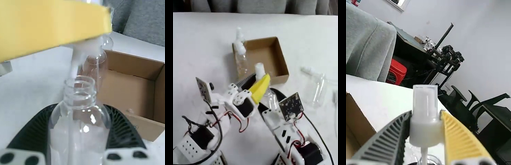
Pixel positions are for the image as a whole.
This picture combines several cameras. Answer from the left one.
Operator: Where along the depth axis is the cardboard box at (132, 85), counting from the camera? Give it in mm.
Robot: It's about 349 millimetres away.
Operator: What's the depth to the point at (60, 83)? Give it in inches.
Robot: That's 13.6 inches.
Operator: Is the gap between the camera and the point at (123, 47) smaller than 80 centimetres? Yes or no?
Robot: yes
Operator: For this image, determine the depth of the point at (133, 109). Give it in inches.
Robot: Maybe 12.0 inches.
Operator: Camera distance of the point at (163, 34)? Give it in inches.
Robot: 17.2 inches or so.
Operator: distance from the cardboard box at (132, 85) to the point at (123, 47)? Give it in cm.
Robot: approx 15.1 centimetres
